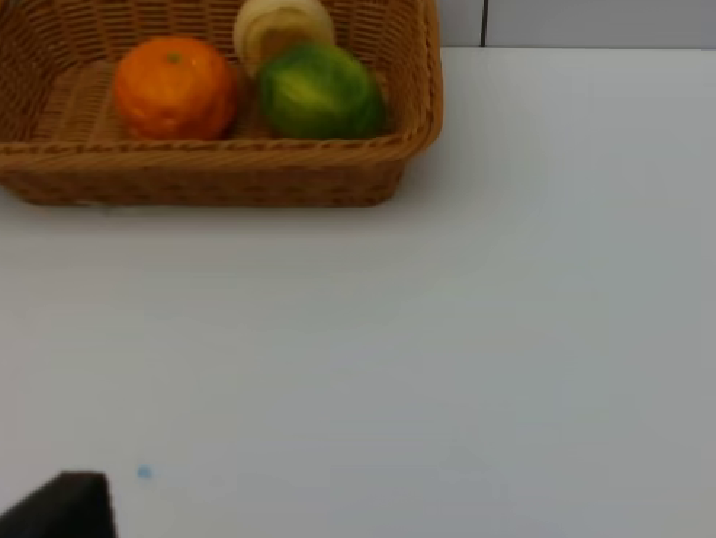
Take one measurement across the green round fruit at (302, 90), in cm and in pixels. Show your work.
Actual span ≈ 7.2 cm
Edges: (259, 90), (379, 90)
Span in pixels = 379 − 259 = 120 px
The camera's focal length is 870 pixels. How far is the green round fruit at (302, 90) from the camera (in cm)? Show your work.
Distance from the camera = focal length × actual span / span in pixels = 870 × 7.2 / 120 = 52.2 cm
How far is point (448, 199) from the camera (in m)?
0.550
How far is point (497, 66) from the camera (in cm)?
64.7
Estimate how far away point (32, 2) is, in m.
0.575
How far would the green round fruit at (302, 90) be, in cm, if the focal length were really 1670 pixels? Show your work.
Distance from the camera = focal length × actual span / span in pixels = 1670 × 7.2 / 120 = 100.2 cm
